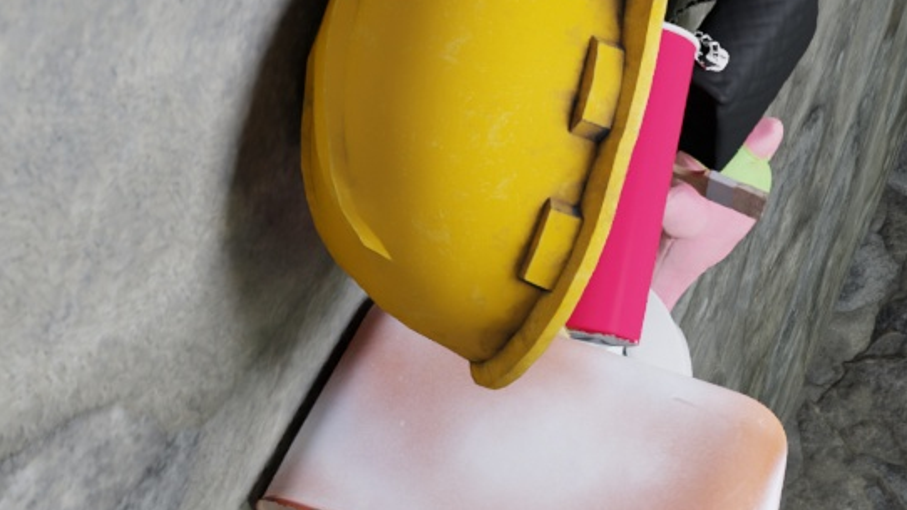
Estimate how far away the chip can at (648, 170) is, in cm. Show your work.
Edges: (695, 41), (597, 343)
True span parallel to the image plane ≈ 22.3 cm
Span in pixels = √((695 - 597)² + (343 - 41)²) = 318 px
Focal length ≈ 1540 px
Depth = focal length × true span / span in pixels = 1540 × 22.3 / 318 = 108.0 cm
